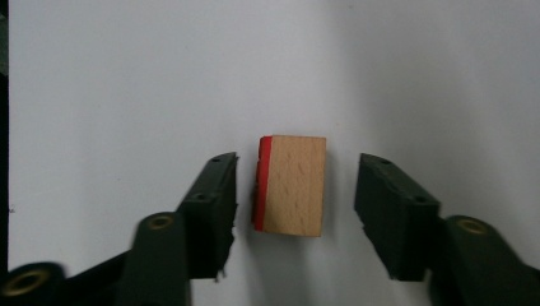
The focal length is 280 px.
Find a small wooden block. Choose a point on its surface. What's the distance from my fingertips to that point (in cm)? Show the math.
Where the fingertips would meet: pixel (291, 169), depth ≈ 11.2 cm
Small wooden block: pixel (293, 186), depth ≈ 9.9 cm
Ahead = object depth − fingertip depth = 9.9 − 11.2 = -1.3 cm
Right of the fingertips ≈ 0.0 cm
Down from the fingertips ≈ 0.6 cm
Distance = √(ahead² + right² + down²) = √((-1.3)² + 0.0² + 0.6²) = 1.4 cm
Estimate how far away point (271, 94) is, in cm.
12.4
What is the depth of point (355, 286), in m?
0.103
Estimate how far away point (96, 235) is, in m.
0.117
